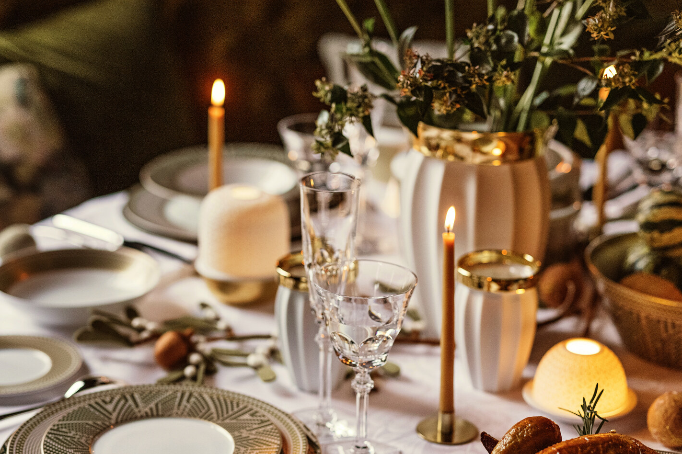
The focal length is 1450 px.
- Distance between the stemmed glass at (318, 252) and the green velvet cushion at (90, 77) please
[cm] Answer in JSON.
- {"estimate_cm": 136.9}
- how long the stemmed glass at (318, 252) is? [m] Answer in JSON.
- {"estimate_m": 0.260}
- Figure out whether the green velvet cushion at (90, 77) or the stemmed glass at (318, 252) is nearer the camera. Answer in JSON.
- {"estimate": "stemmed glass"}
